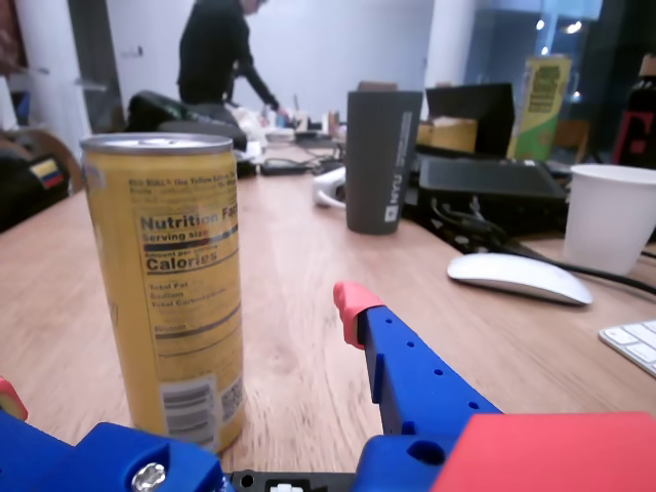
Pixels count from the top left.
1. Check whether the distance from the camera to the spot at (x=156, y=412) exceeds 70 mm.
yep
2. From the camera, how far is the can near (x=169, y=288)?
123 mm from the camera.
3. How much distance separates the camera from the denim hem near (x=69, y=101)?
I don't see the denim hem anywhere in the frame.
